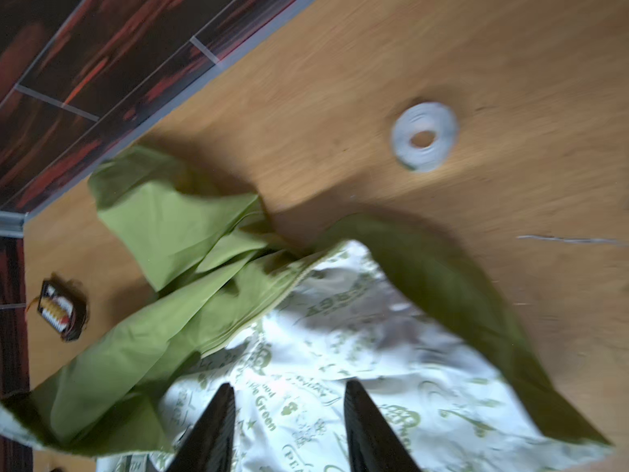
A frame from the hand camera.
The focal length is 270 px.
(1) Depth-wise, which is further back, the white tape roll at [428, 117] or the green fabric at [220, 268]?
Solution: the green fabric
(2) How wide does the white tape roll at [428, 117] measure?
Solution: 5.4 centimeters
